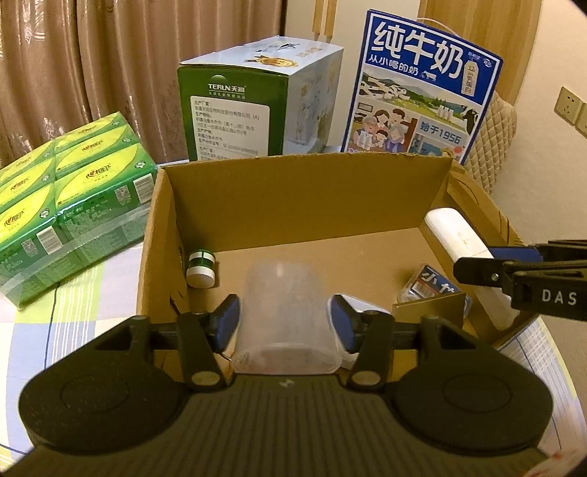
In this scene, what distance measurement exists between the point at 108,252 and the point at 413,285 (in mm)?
363

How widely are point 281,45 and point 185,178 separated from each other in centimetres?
23.9

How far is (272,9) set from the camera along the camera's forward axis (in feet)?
2.848

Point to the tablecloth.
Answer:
[73,315]

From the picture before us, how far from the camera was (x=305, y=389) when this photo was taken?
2.24 inches

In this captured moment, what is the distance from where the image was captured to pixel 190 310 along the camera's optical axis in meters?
0.264

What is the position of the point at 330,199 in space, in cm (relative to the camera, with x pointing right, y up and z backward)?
(4.7, 3.7, -29.2)

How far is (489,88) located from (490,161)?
39.3cm

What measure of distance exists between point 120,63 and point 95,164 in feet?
3.025

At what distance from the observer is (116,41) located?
2.375 ft

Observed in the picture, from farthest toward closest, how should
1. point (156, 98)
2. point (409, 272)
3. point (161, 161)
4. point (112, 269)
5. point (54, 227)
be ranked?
point (161, 161)
point (156, 98)
point (409, 272)
point (112, 269)
point (54, 227)

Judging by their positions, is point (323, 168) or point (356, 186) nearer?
point (323, 168)

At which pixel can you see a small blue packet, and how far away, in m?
(429, 282), 0.277 m

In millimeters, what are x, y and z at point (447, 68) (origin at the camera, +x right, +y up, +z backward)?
(244, 250, -305)

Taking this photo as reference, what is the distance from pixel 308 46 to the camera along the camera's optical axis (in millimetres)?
328

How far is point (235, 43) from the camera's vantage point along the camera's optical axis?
0.954 metres

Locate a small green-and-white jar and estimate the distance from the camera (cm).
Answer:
(201,263), 27.4 cm

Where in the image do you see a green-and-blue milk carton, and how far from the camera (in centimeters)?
(256, 99), 23.1 centimeters

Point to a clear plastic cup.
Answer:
[282,311]

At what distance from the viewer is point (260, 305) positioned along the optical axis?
12.8cm

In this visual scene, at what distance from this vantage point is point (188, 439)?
0.039m

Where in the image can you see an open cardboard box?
(301, 187)

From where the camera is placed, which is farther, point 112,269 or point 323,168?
point 112,269
